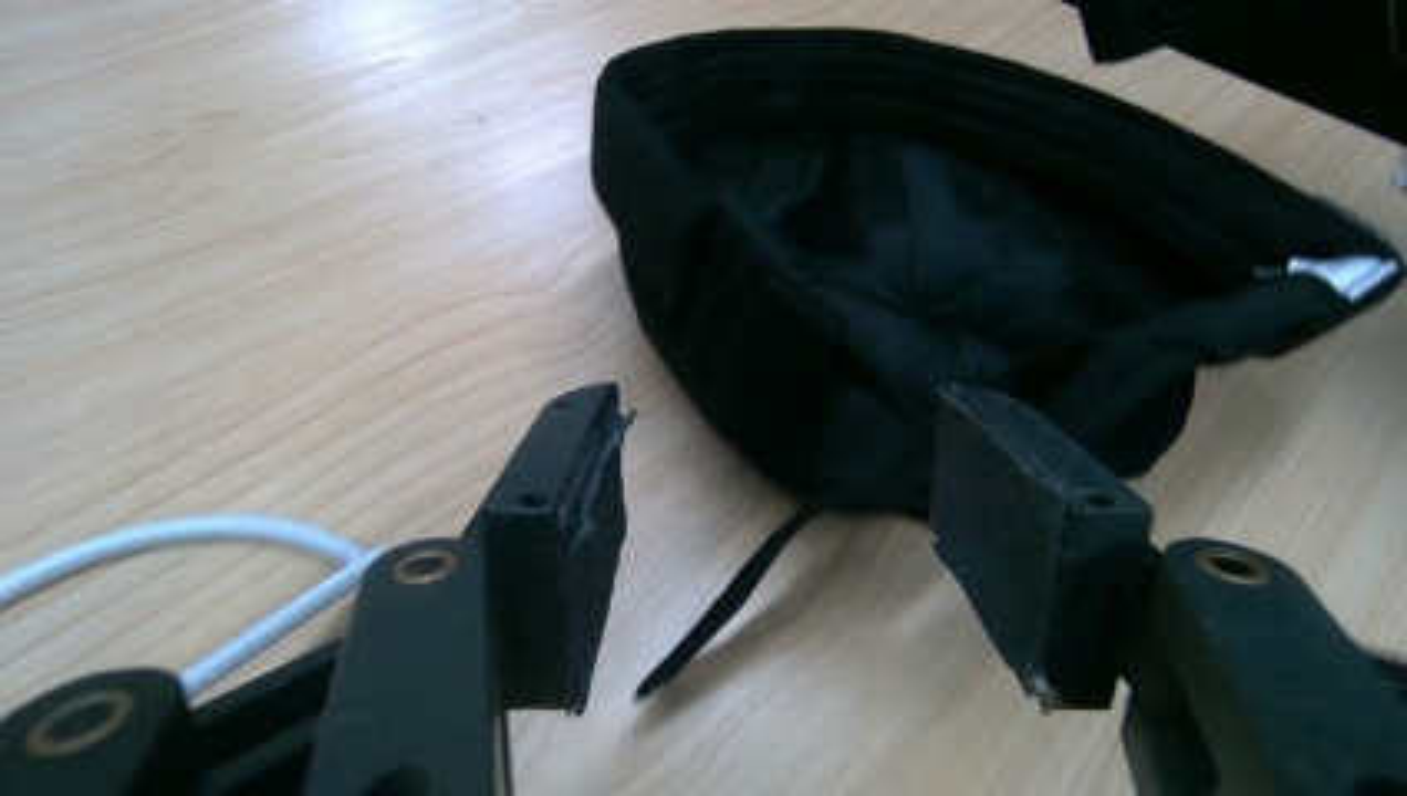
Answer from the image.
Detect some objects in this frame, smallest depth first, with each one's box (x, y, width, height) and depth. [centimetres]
- white cable: [0, 514, 378, 182], 17.1 cm
- black fabric cap: [594, 30, 806, 487], 23.9 cm

